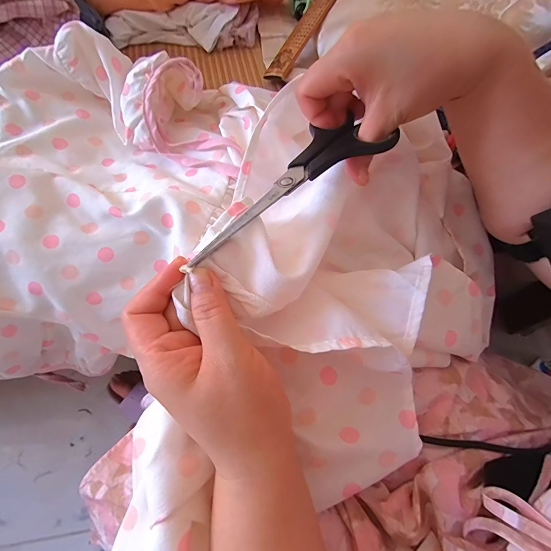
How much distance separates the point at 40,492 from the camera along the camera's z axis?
0.539 metres

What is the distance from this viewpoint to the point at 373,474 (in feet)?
0.683

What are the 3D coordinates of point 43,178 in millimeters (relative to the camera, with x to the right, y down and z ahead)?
(-200, -84, 276)

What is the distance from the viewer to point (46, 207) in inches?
10.68

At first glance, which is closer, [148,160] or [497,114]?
[497,114]

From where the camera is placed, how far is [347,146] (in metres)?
0.211

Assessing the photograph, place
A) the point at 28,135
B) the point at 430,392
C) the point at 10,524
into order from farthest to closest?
the point at 10,524 > the point at 28,135 > the point at 430,392

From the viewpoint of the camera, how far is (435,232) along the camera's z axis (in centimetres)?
27.4

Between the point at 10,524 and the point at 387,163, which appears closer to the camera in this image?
the point at 387,163

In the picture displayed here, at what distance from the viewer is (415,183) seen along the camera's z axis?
0.258m

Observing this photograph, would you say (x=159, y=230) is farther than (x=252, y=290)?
Yes

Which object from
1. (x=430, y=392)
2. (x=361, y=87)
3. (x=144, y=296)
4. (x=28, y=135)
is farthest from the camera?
(x=28, y=135)

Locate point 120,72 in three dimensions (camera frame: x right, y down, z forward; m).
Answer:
(-0.153, -0.201, 0.316)

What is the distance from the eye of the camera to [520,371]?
34.4 centimetres

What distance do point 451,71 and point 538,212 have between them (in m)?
0.126

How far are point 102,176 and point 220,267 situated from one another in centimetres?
20.4

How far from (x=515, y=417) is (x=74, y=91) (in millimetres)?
511

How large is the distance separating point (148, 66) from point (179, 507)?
1.124 ft

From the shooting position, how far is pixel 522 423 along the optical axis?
0.260m

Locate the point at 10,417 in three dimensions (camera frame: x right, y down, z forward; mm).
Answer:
(-494, 265, 595)

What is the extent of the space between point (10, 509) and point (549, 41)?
970 millimetres

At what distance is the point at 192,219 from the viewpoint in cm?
25.9

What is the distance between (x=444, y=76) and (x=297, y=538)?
270 mm
